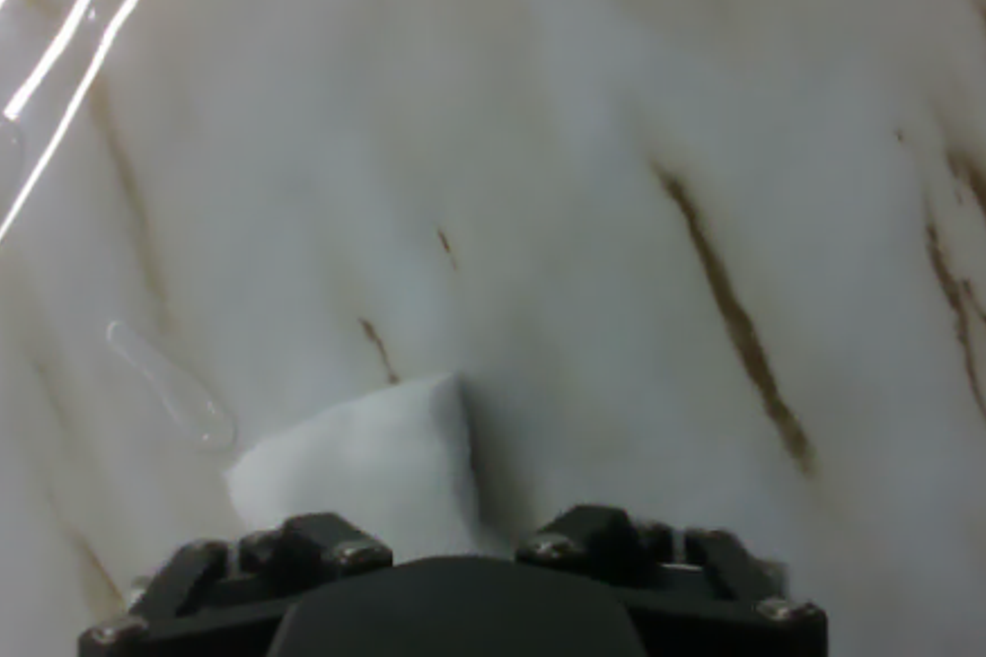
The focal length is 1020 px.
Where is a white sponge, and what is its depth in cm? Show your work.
Pixel: (366, 463)
Edges: (230, 495), (467, 463)
Size in the image = sqrt((467 - 230)^2 + (495 - 463)^2) = 239 px
Physical size: about 6.7 cm
Distance from the camera = focal length * physical size / size in the image = 1020 * 6.7 / 239 = 28.6 cm
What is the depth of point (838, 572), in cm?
27.6
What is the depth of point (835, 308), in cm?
28.1
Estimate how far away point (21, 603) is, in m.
0.303
